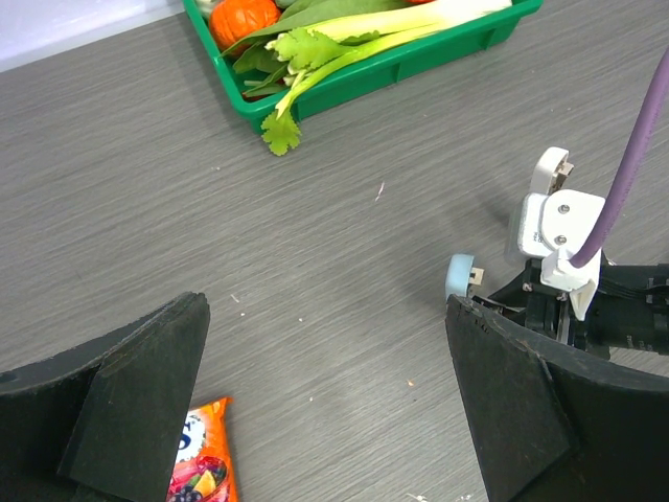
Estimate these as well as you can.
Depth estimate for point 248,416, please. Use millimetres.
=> about 364 mm
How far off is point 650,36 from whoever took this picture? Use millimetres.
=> about 520 mm
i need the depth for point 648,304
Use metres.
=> about 0.245 m
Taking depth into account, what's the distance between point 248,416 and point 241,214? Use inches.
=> about 7.7 in
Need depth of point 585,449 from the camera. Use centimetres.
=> about 6.9 cm
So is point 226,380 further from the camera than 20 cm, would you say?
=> yes
